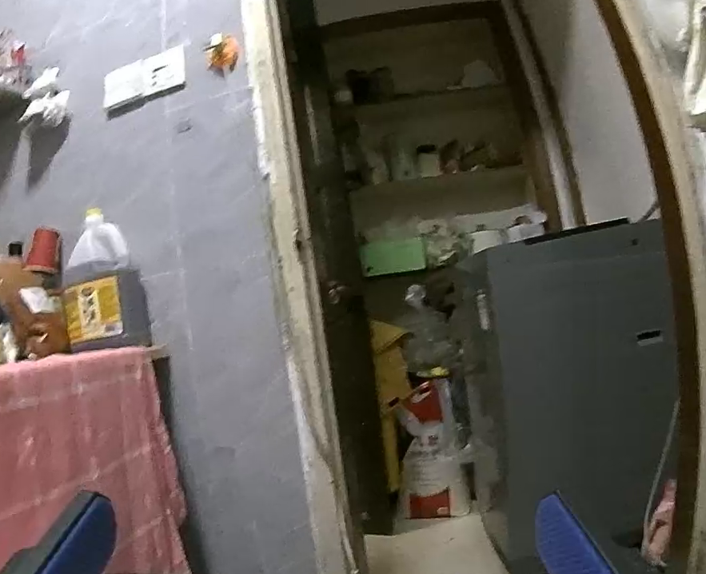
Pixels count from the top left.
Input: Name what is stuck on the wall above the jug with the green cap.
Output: White switch plates, but the jug's cap is yellow.
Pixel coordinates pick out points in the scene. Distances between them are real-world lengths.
Input: How far is it from point [80, 471] over to point [317, 415]? Tell me briefly.
Output: 38.2 cm or so.
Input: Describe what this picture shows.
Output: A grey wall with a cloth-covered surface holding bottles stands beside an open doorway, which leads to a cluttered storage space with shelves, bags and a large dark grey appliance.
Input: Point [371, 504] and point [317, 415]: which of them is farther from the lens? Answer in a sentence.
Output: Point [371, 504] is further.
Input: What is the depth value of the grey appliance at pixel [577, 369]? Tell me briefly.
Output: About 104.4 cm from the camera.
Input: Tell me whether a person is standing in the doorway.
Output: No, nobody is standing in the doorway.
